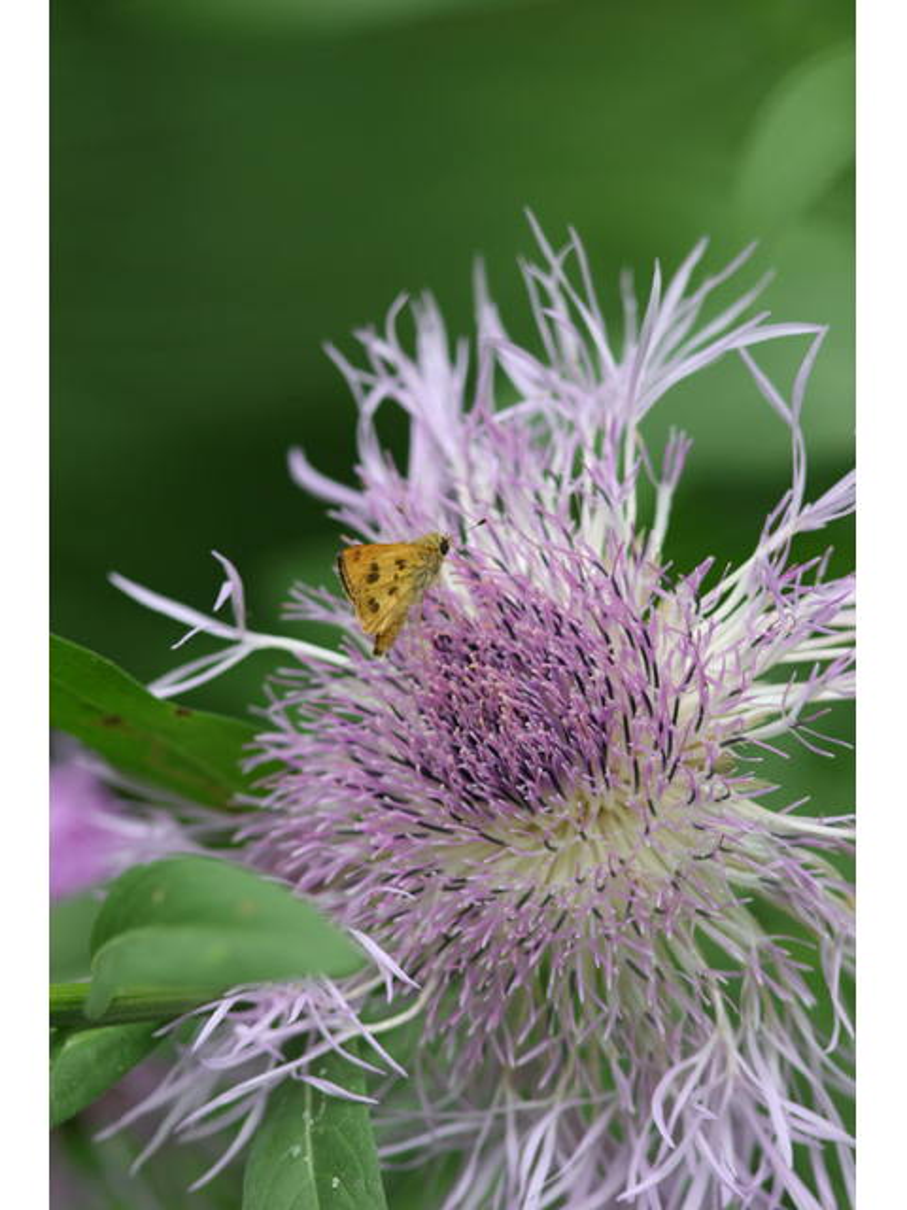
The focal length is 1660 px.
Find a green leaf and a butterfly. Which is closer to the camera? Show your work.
Green leaf: at (206, 933), depth ≈ 16.0 cm
Butterfly: at (390, 583), depth ≈ 20.5 cm
Compare the depths: 16.0 < 20.5
Answer: green leaf
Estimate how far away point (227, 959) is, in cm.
15.6
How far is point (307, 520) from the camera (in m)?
0.258
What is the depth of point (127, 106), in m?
0.250
